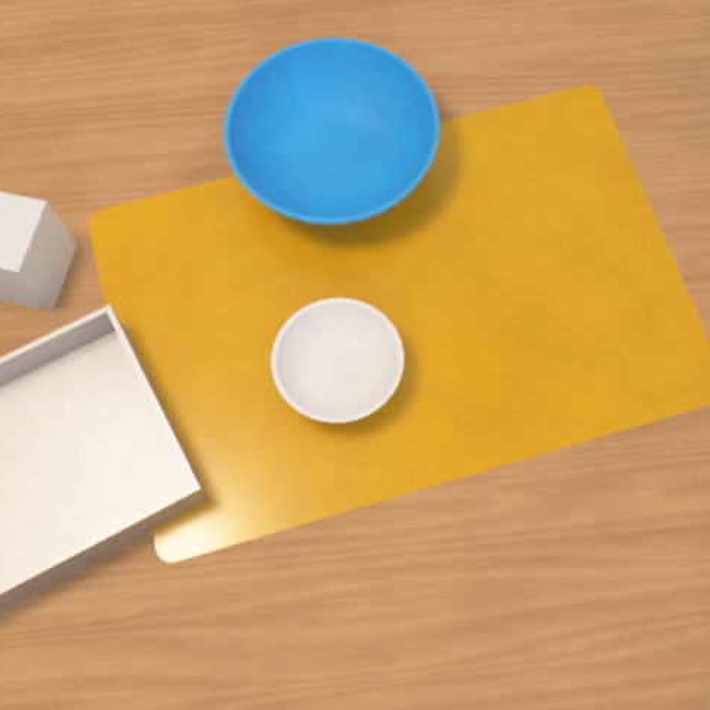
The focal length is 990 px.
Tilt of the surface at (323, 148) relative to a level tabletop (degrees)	0
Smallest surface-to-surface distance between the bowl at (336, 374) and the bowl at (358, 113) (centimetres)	4.8
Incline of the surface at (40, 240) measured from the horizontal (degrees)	90
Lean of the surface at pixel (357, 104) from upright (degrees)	54
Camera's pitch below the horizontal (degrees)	69
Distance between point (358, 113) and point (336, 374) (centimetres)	19.7
